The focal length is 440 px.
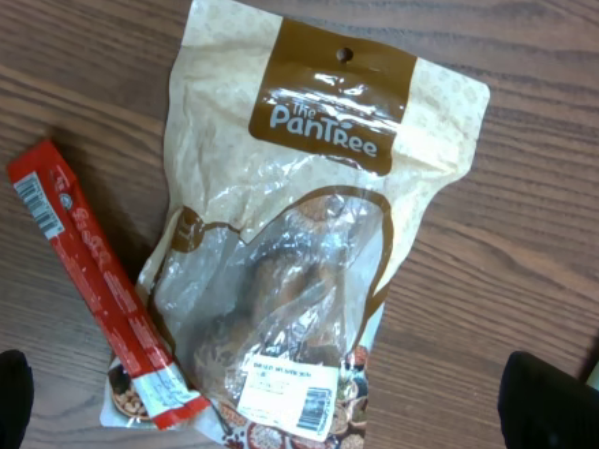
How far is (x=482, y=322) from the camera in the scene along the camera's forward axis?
278mm

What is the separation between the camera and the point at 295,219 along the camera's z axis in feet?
0.693

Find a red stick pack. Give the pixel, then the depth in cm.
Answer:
[94,280], 21.0 cm

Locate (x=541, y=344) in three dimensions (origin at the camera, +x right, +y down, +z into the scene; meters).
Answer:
(0.150, 0.075, 0.289)

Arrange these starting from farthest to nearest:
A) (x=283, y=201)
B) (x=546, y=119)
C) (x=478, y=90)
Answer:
(x=546, y=119), (x=478, y=90), (x=283, y=201)

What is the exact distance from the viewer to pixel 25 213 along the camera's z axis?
21.5 centimetres

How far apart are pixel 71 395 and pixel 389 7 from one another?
0.891 feet

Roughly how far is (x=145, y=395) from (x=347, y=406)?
0.105 metres

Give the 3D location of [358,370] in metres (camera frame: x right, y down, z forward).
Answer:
(0.030, 0.077, 0.239)

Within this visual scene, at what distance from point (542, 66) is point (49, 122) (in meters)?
0.256

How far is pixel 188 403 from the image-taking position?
225 millimetres

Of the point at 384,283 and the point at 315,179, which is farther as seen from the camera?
the point at 384,283

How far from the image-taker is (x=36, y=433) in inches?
9.68

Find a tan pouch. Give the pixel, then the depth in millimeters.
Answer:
[302,246], 216 millimeters

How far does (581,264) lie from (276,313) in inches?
7.54

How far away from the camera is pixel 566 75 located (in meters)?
0.248

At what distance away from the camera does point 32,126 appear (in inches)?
8.13

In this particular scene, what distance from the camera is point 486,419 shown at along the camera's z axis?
29.7 centimetres

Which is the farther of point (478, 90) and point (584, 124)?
point (584, 124)
